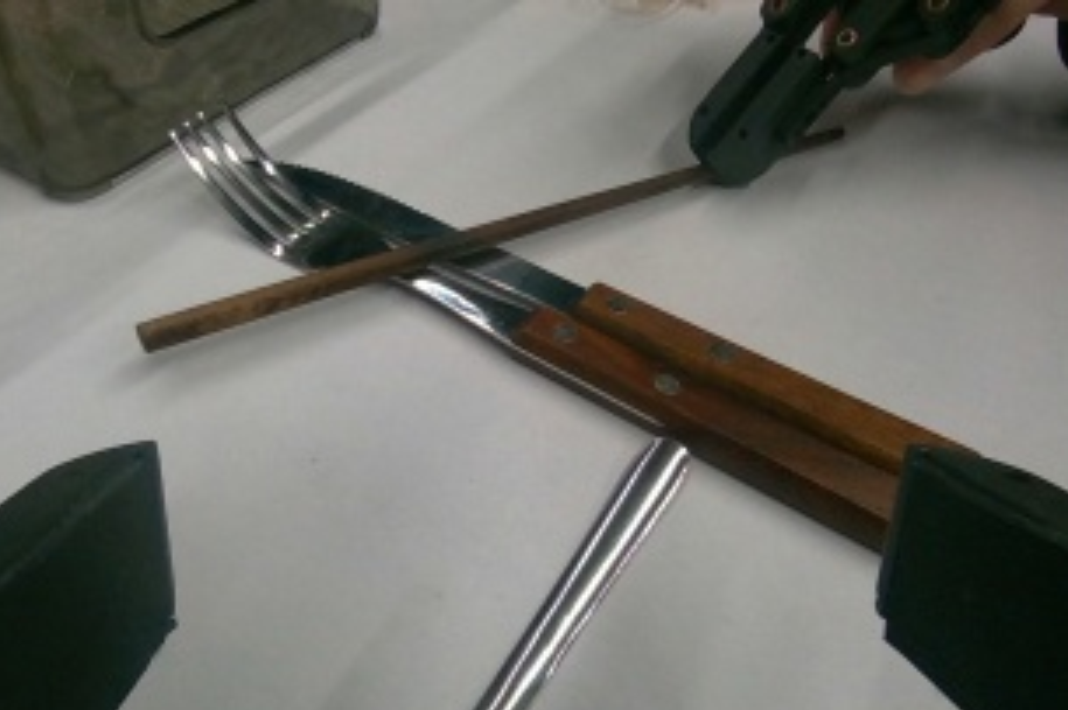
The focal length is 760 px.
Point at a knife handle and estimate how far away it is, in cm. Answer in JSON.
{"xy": [782, 459], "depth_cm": 16.0}
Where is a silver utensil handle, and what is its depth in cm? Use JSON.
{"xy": [653, 480], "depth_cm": 16.5}
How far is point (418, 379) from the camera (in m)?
0.177
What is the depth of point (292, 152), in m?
0.230
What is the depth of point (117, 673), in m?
0.077
